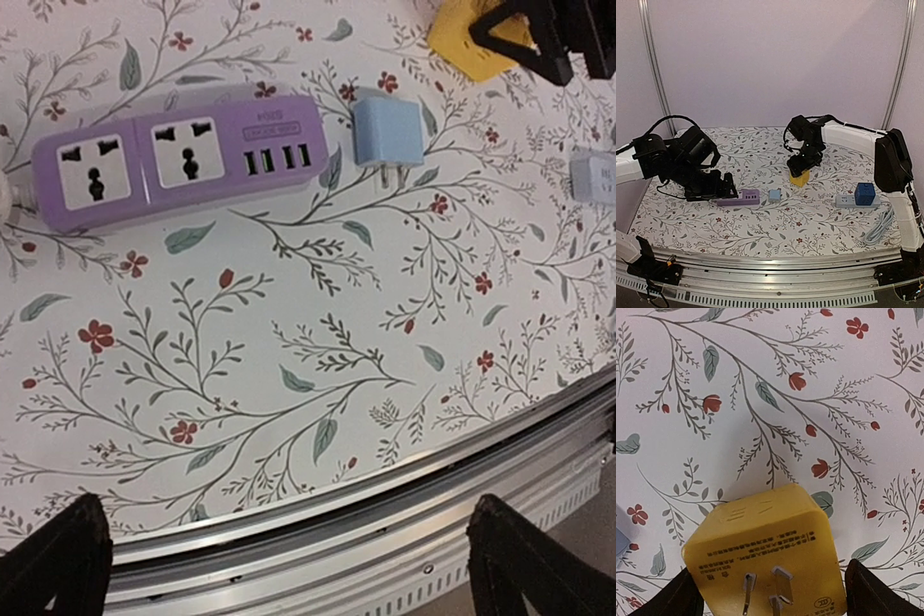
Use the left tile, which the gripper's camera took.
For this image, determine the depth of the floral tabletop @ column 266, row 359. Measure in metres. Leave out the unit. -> 0.266
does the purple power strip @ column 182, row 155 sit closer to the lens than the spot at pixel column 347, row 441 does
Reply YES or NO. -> YES
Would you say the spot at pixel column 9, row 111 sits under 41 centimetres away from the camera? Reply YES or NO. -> YES
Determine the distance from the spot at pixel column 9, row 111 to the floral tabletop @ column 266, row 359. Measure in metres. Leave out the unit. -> 0.218
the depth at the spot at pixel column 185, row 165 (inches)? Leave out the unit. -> 8.2
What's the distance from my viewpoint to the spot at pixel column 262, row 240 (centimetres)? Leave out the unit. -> 25.8
